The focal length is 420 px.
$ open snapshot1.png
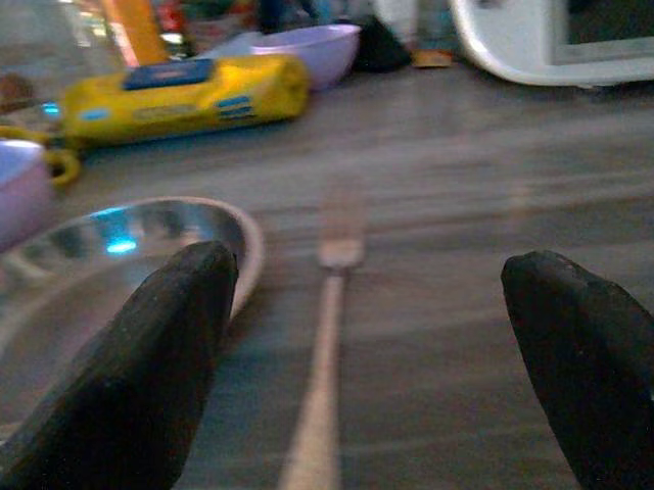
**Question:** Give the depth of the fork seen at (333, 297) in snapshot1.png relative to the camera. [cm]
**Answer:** 20.2 centimetres

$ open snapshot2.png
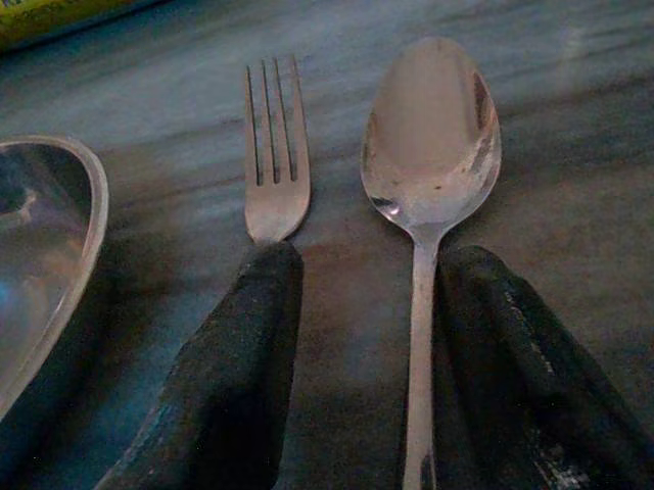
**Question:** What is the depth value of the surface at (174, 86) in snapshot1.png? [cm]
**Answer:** 41.7 centimetres

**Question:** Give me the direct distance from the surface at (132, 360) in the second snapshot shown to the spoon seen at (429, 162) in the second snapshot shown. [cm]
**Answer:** 10.3 centimetres

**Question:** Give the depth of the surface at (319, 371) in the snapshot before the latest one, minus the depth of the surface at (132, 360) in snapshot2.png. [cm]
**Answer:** 5.4 centimetres

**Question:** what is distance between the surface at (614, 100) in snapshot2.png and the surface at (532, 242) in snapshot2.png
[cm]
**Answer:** 5.9 centimetres

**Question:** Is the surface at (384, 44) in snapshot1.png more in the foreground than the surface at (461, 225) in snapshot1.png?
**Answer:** nope

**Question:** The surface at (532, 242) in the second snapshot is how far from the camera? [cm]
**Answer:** 10.4 centimetres

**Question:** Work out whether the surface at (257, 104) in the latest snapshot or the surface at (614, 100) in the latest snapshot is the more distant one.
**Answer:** the surface at (257, 104) in the latest snapshot

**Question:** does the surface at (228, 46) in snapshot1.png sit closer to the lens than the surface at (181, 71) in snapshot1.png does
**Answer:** nope

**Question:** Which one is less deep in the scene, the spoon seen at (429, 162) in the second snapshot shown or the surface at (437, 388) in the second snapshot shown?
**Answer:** the surface at (437, 388) in the second snapshot shown

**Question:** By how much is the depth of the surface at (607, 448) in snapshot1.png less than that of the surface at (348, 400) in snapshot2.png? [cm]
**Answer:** 2.6 centimetres

